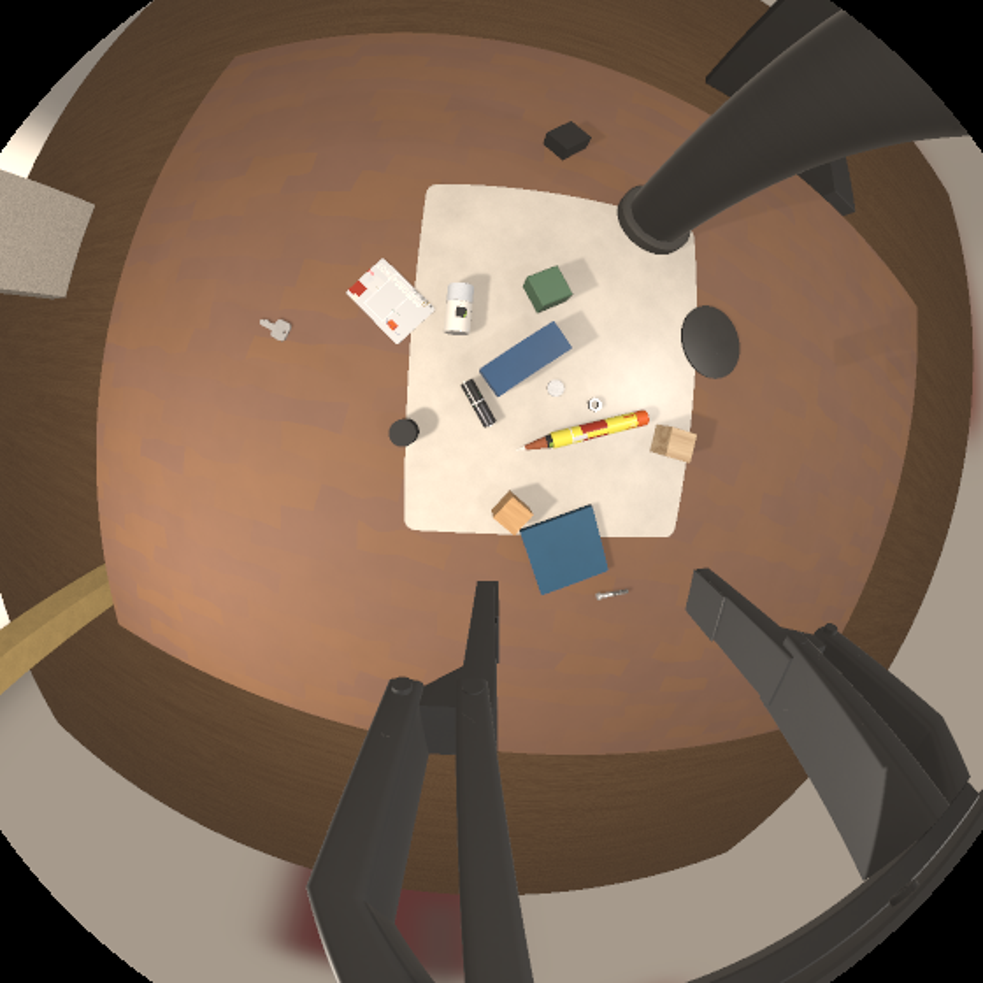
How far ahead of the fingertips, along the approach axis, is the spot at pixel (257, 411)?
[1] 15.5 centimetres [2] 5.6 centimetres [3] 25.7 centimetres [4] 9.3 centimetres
[3] 25.7 centimetres
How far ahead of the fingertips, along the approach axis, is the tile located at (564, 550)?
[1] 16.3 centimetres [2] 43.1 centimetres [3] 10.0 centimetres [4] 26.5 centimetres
[4] 26.5 centimetres
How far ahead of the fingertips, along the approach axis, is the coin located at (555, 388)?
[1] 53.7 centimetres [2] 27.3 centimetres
[2] 27.3 centimetres
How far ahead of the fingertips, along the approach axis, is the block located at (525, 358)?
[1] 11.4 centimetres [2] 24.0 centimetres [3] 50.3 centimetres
[2] 24.0 centimetres
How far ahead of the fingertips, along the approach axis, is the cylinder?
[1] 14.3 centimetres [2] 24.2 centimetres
[2] 24.2 centimetres
